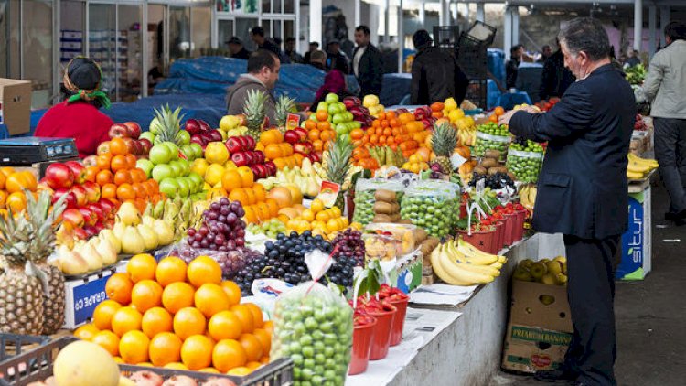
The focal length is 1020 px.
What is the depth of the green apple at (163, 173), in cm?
557.8
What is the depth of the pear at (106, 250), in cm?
406.2
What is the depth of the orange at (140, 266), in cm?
334.4
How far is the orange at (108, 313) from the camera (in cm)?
331.1
